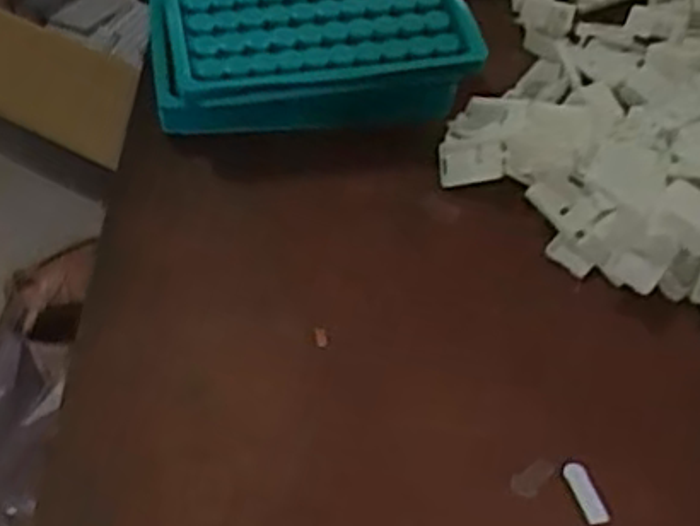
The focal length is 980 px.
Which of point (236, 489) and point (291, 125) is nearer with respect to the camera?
point (236, 489)

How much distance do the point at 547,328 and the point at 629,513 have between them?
0.083 meters

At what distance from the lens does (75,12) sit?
1.648 m

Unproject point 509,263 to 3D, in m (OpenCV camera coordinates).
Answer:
(0.067, 0.001, 0.428)

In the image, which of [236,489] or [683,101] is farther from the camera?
[683,101]

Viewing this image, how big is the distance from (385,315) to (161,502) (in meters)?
0.122

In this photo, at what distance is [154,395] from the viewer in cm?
36.5

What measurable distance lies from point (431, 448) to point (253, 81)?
174 mm

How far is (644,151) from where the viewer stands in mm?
442

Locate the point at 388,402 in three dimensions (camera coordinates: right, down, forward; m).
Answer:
(0.014, 0.054, 0.377)

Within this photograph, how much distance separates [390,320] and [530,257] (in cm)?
7.3

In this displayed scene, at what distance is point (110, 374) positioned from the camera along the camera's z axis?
14.48 inches

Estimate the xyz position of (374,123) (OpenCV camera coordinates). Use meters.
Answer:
(0.010, -0.063, 0.455)

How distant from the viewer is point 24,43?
4.925 ft

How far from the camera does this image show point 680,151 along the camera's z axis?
45.3 cm

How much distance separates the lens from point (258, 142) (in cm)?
45.5

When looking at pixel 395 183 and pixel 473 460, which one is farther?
pixel 395 183

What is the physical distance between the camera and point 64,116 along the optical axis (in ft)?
4.710

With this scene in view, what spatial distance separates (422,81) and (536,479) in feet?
0.599

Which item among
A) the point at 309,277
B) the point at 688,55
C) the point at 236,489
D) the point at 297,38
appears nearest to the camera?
the point at 236,489

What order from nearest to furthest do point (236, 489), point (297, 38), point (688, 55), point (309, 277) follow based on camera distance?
point (236, 489), point (309, 277), point (297, 38), point (688, 55)

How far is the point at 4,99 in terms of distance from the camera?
1508mm

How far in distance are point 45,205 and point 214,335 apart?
1.180 m
